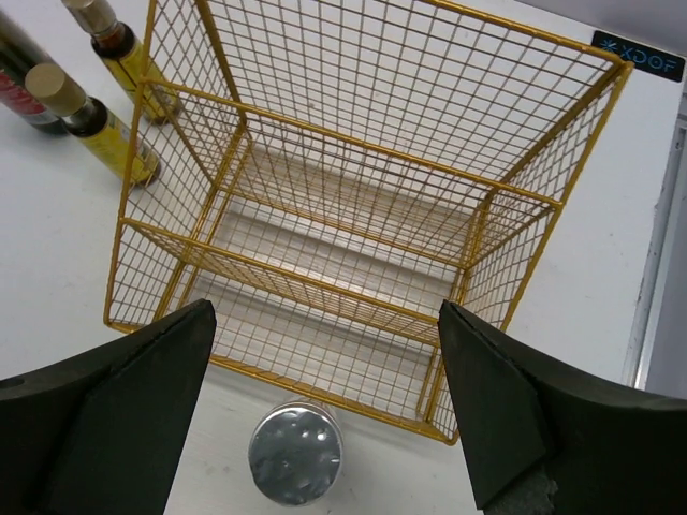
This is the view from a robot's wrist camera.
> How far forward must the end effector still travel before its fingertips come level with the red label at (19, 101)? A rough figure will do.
0.28 metres
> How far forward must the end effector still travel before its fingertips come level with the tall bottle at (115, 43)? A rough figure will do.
0.28 metres
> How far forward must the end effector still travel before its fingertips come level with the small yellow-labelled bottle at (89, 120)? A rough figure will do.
0.22 metres
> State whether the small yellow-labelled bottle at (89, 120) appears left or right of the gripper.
left
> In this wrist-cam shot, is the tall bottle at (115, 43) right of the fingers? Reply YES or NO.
NO
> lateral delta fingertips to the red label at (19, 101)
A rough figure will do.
0.30 metres left
